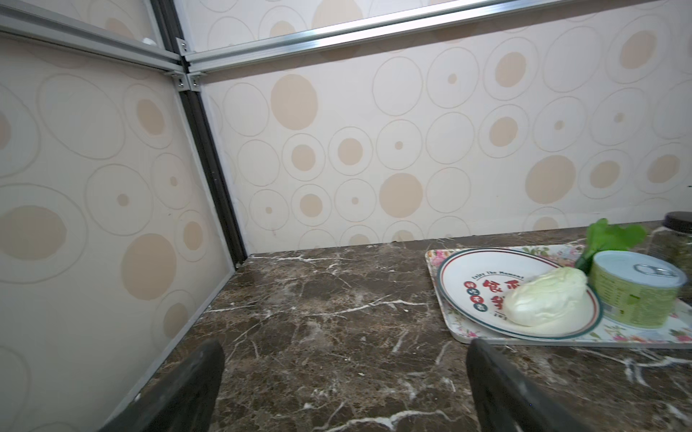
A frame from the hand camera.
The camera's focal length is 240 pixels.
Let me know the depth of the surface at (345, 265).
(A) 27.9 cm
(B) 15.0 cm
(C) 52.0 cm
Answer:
(C) 52.0 cm
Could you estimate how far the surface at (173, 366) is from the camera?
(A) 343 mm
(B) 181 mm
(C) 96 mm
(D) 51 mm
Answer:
(A) 343 mm
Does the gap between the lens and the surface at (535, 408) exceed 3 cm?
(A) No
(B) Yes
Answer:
(B) Yes
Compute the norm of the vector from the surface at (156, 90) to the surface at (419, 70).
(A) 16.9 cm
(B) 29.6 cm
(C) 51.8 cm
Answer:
(C) 51.8 cm
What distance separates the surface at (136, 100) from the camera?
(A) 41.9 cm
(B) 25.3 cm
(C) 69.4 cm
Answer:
(A) 41.9 cm
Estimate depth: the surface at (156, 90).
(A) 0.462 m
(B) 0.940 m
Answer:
(A) 0.462 m
